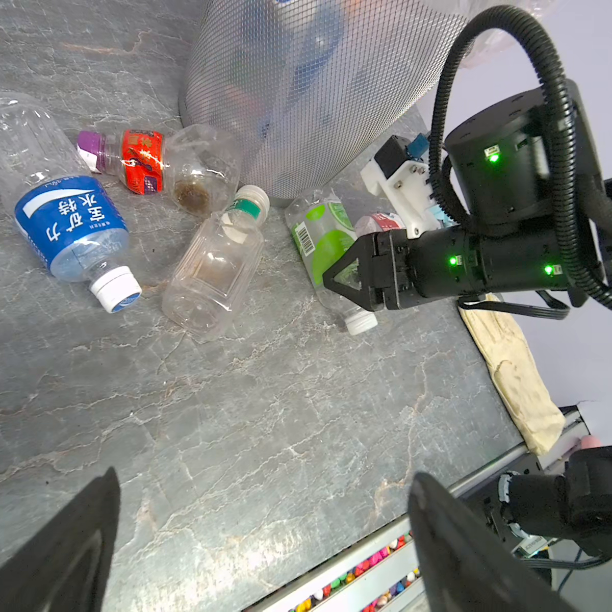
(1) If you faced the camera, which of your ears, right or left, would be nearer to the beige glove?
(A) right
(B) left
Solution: B
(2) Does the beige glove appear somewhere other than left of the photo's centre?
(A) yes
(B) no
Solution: A
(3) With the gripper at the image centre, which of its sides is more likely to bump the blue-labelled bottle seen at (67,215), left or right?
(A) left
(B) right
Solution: A
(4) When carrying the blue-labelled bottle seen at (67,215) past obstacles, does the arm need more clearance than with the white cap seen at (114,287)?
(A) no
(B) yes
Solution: B
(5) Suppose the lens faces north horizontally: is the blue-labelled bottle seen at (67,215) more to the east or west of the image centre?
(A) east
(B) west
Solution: B
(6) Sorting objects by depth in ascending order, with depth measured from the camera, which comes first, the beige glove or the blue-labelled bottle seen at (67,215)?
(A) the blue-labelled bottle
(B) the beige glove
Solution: A
